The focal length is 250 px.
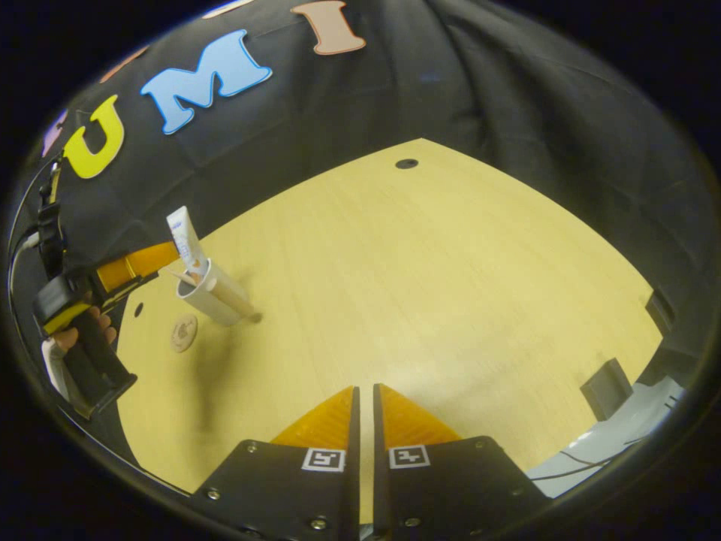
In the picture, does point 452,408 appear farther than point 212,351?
No

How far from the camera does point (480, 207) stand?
0.356 metres

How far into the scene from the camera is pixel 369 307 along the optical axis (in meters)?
0.299

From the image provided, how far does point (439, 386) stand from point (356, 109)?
75.2 centimetres

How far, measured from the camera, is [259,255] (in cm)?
44.7

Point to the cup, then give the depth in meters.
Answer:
(206, 299), 0.289 meters

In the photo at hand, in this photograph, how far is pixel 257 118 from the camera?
481 mm

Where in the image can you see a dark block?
(605, 386)

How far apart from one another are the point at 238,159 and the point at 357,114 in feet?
1.213

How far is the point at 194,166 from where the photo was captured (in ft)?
1.676

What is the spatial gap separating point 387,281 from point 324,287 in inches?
3.62

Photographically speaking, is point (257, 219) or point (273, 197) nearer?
point (257, 219)

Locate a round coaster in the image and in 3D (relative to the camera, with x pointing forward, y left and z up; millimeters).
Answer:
(184, 332), at (369, 349, -136)

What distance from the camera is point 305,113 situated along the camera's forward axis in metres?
0.518

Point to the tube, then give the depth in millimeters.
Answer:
(185, 237), 264 millimeters

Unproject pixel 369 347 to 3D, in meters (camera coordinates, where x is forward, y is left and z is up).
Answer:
(0.263, -0.011, -0.100)

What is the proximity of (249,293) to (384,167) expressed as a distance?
0.440 metres

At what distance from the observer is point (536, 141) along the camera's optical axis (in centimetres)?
41.2

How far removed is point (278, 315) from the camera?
0.333 meters

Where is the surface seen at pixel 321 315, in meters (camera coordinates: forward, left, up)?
(0.313, 0.053, -0.067)

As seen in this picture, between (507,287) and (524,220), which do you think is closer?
(507,287)
